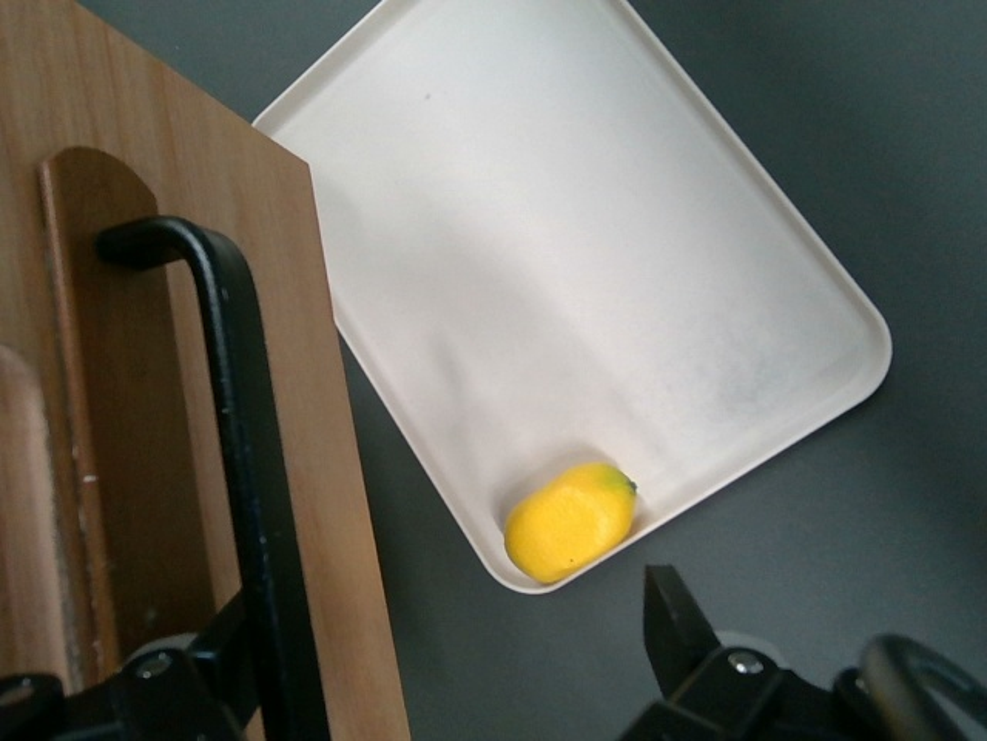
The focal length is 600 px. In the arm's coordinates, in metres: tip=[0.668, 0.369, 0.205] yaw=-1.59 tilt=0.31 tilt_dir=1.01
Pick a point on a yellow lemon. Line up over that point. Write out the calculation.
Yellow lemon: pixel (563, 525)
Going straight down, the gripper lands at: (574, 474)
Gap right in the picture ≈ -0.004 m
Gap up in the picture ≈ -0.027 m
Picture right, in the arm's axes = (cos(yaw), sin(yaw)) = (cos(-1.59), sin(-1.59)) = (-0.019, -1.000)
Picture up, in the arm's axes = (-sin(yaw), cos(yaw)) = (1.000, -0.019)
Move = gap right × picture right + gap up × picture up = -0.004 × (-0.019, -1.000) + (-0.027) × (1.000, -0.019) = (-0.027, 0.005) m
Goal = tip + move = (0.668, 0.369) + (-0.027, 0.005) = (0.641, 0.374) m
Distance to move = √((-0.027)² + 0.005²) = 0.027 m
Lined up already (within 0.02 m)? 0.027 ≥ 0.02, so no
